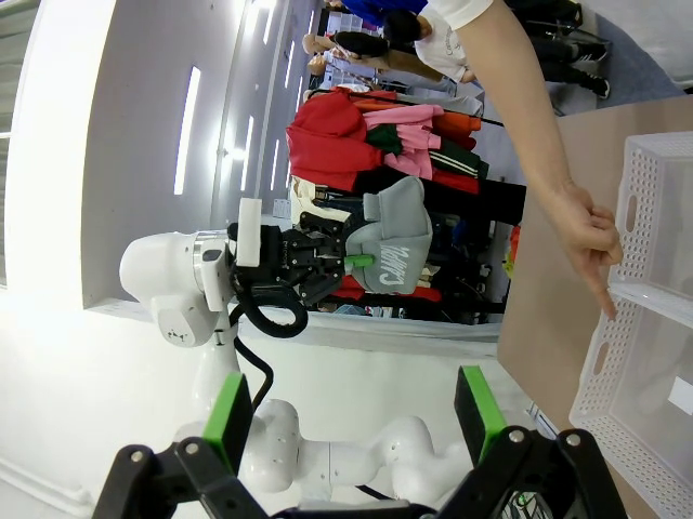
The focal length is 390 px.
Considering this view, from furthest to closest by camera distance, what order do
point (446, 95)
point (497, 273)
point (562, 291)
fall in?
point (446, 95) > point (497, 273) > point (562, 291)

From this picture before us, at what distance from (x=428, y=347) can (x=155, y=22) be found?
2604 millimetres

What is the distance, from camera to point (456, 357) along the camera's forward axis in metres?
1.907

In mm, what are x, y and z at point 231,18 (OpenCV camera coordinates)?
(-1214, -2561, 3360)

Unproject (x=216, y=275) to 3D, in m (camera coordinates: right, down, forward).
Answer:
(-0.152, 0.010, 0.433)

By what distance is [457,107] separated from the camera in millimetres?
3458

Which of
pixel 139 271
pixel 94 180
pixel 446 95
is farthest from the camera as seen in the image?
pixel 446 95

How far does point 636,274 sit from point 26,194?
247.2 centimetres

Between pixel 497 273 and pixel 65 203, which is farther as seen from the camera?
pixel 497 273

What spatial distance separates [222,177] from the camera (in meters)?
4.238

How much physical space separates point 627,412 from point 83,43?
250.1 cm

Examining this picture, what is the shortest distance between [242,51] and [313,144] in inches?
118.92

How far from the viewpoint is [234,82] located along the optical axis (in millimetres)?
3912

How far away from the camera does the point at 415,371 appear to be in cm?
190.0

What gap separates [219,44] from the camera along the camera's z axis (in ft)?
10.553

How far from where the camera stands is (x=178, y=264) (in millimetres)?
487

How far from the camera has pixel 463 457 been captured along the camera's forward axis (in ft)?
2.622

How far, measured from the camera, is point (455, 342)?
2.115 meters

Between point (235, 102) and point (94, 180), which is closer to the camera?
point (94, 180)

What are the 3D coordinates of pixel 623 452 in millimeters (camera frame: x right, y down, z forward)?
(373, 253, 395)

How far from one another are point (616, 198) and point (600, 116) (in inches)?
6.48

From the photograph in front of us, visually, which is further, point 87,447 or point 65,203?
point 87,447

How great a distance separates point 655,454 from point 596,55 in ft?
6.643
